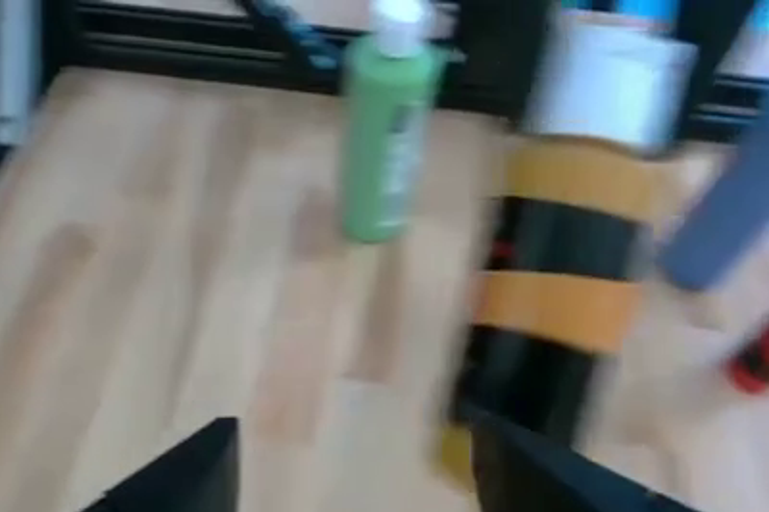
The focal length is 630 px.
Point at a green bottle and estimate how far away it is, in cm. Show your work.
Pixel: (395, 64)
Edge pixels: (346, 119), (425, 122)
Size in the image = √((425 - 346)² + (122 - 119)²) = 79 px
True size ≈ 4.7 cm
Distance from the camera = focal length × true size / size in the image = 630 × 4.7 / 79 = 37.5 cm
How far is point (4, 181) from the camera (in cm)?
48.2
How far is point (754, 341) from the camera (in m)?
0.38
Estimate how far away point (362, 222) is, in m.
0.44
